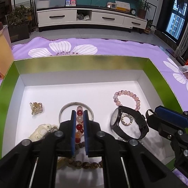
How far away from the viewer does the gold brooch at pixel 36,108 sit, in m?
0.162 m
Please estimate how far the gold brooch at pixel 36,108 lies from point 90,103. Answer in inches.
3.9 in
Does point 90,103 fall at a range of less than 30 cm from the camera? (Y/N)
Y
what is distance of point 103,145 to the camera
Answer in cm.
7.4 cm
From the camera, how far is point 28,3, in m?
1.006 m
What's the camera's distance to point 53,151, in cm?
6.0 cm
